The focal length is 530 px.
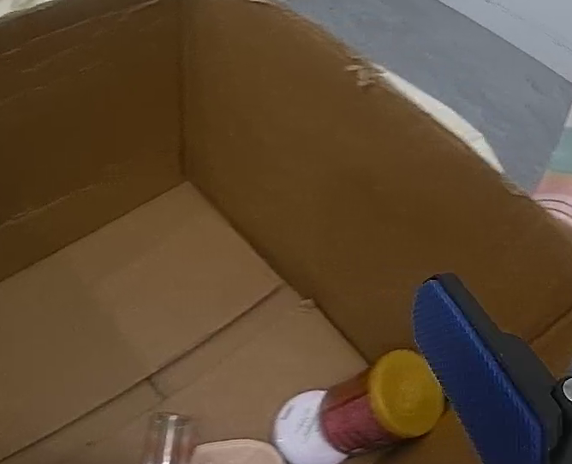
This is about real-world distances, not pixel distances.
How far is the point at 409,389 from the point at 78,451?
0.216m

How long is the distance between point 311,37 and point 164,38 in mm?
120

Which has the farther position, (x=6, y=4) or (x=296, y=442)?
(x=6, y=4)

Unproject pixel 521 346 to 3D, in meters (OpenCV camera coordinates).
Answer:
(0.043, 0.022, 0.088)

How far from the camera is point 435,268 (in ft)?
0.914

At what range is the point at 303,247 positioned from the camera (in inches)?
14.65

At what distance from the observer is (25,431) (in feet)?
1.027

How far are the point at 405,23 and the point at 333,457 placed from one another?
4.227 ft

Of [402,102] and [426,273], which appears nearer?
[402,102]

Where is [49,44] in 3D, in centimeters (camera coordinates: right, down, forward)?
(-13.4, -10.5, 26.3)

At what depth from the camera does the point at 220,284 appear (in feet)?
1.327

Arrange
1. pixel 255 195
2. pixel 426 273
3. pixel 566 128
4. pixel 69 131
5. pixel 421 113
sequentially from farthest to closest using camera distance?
pixel 566 128, pixel 255 195, pixel 69 131, pixel 426 273, pixel 421 113

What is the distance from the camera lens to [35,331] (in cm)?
35.6

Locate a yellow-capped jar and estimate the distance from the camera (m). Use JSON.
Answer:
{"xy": [383, 405], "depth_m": 0.293}

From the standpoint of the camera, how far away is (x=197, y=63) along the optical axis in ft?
1.112

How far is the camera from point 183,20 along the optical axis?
317mm

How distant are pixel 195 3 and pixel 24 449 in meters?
0.320

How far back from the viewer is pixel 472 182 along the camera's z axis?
229 millimetres
